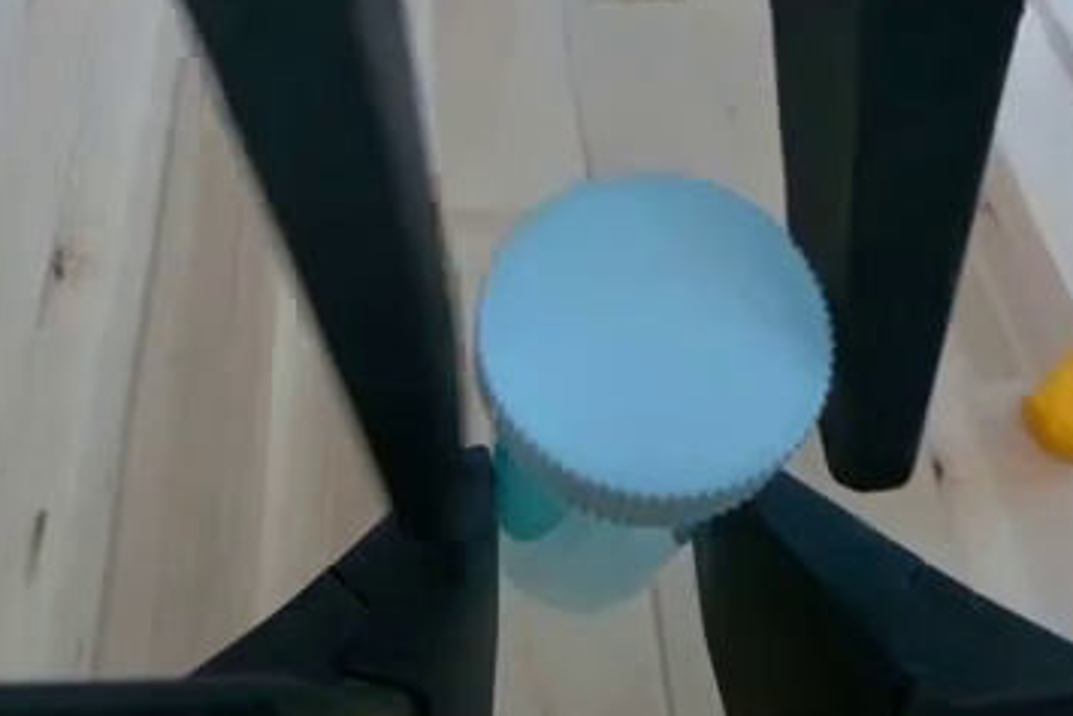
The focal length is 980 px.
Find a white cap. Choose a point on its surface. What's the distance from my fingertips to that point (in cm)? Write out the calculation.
Where the fingertips would meet: pixel (590, 491), depth ≈ 11.0 cm
White cap: pixel (657, 382), depth ≈ 7.1 cm
Forward = object depth - fingertip depth = 7.1 - 11.0 = -3.9 cm
Right of the fingertips ≈ 0.1 cm
Down from the fingertips ≈ -1.5 cm
Total distance = sqrt(forward^2 + right^2 + down^2) = sqrt((-3.9)^2 + 0.1^2 + (-1.5)^2) = 4.2 cm
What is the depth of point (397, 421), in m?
0.07
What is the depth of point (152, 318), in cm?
25.5
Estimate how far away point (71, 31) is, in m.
0.31
